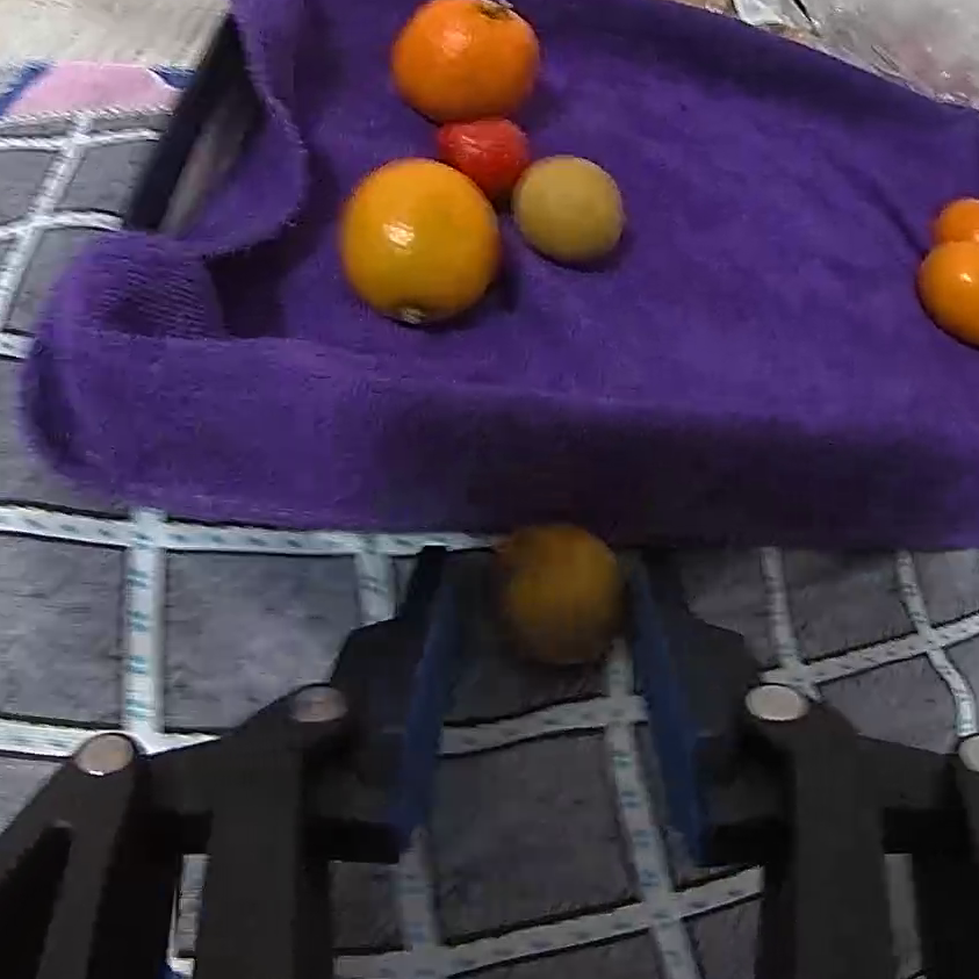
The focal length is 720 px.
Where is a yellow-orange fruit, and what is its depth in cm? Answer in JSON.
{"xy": [418, 242], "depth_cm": 13.6}
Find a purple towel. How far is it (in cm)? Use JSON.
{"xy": [731, 276], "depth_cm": 19.7}
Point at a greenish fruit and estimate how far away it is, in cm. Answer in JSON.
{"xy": [570, 207], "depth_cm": 16.7}
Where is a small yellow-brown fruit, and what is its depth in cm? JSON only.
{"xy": [556, 592], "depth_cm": 11.0}
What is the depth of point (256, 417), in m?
0.10
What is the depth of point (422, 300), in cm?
14.0
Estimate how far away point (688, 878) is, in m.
0.10
